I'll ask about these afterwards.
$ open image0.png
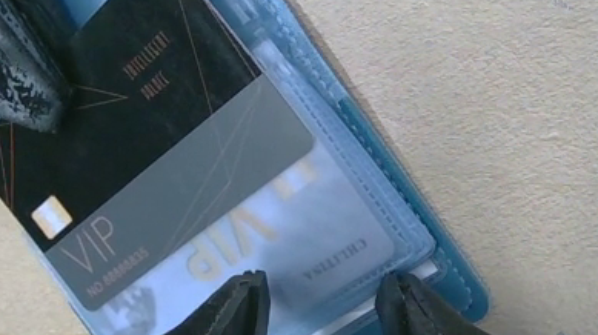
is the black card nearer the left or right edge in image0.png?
left
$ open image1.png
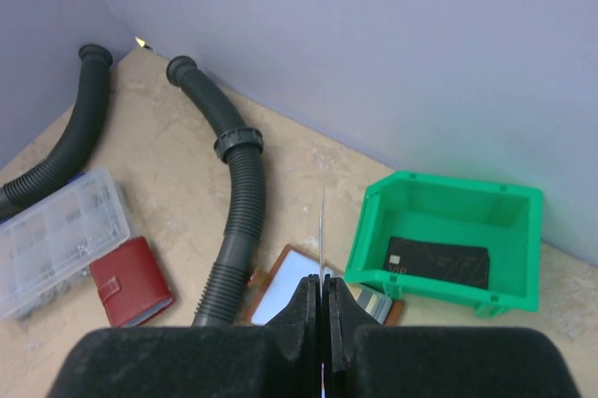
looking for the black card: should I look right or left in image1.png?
right
